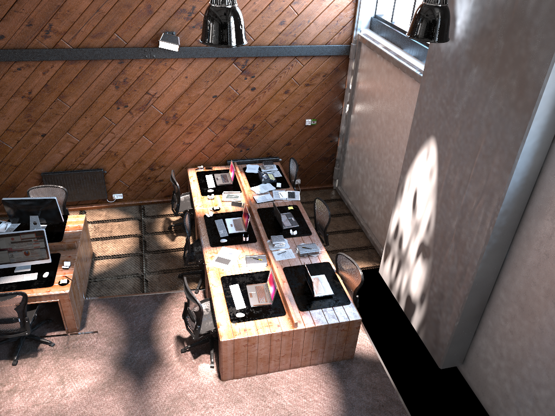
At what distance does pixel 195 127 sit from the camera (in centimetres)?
850

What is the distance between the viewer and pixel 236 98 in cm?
840

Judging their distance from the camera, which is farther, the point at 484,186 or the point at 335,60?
the point at 335,60

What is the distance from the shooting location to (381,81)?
762 centimetres

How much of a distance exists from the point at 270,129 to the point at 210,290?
3685mm

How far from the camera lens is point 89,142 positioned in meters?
8.18

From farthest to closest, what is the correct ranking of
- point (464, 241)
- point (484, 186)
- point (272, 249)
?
point (272, 249)
point (464, 241)
point (484, 186)

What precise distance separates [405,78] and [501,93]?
97.4 inches

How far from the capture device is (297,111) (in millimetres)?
8808

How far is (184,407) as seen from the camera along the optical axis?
18.3 ft

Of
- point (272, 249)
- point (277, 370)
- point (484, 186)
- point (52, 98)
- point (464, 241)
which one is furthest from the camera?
point (52, 98)

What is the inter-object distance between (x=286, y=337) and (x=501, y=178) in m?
2.95

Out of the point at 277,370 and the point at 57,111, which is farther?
the point at 57,111

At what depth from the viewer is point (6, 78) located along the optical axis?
24.0 feet

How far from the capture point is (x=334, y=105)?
29.3 feet

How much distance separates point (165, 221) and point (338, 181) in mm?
3494

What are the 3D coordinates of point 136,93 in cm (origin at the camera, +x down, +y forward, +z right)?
(-189, 792, -233)

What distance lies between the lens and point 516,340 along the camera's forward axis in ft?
16.8

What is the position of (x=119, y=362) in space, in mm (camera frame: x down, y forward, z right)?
(1943, 6037, -1984)

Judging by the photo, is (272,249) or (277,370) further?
(272,249)

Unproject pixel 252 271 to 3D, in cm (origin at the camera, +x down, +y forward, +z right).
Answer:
(86, 650, -33)

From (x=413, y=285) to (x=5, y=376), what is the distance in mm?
5269

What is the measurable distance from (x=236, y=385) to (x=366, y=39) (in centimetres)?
567
